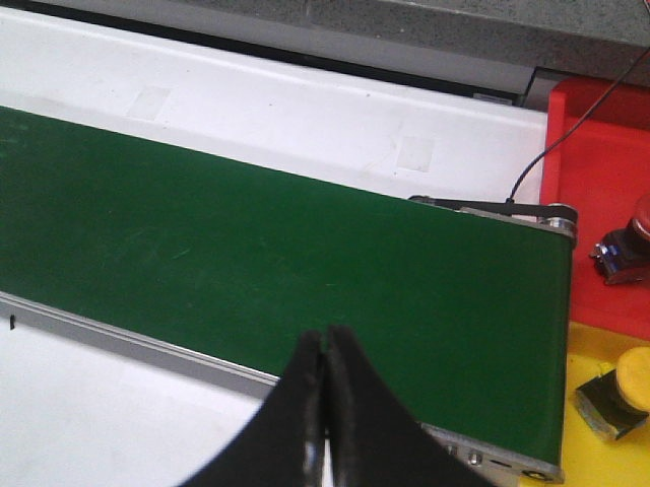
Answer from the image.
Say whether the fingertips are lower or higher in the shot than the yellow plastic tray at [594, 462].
The fingertips are higher in the shot.
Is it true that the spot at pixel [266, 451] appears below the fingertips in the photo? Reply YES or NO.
YES.
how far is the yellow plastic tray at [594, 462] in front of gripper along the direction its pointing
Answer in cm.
Approximately 15 cm.
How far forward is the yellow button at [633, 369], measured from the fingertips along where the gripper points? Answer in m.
0.14 m forward.
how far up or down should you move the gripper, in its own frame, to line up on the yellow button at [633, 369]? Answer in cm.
For the arm to point straight at the yellow button at [633, 369], its up/down shift in gripper coordinates is 10 cm down.
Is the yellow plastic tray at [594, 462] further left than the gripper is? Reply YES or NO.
NO.
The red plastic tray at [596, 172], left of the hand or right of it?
Going by the photo, right.
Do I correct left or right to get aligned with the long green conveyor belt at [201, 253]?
Left, judging by the image.
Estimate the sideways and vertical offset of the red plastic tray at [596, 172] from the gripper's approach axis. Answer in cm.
It's 24 cm right and 4 cm down in the gripper's frame.
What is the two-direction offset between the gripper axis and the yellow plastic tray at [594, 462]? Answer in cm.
Go 17 cm right and 18 cm down.
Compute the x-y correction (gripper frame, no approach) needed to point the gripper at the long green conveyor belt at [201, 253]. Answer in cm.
It's 8 cm left and 6 cm down.
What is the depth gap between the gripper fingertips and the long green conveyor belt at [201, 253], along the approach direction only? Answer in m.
About 0.22 m.
